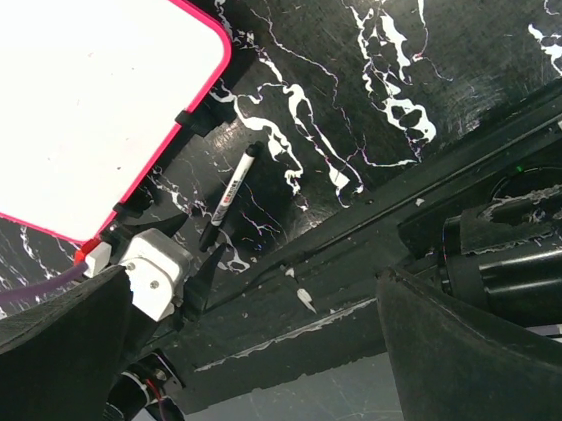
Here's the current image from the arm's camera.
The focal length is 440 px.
TCP to the marker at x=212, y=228 along tool axis	198 mm.
TCP lateral offset to the whiteboard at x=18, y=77	185 mm left.
the whiteboard z distance from camera	351 mm.
end effector lateral offset to the marker	37 mm left.
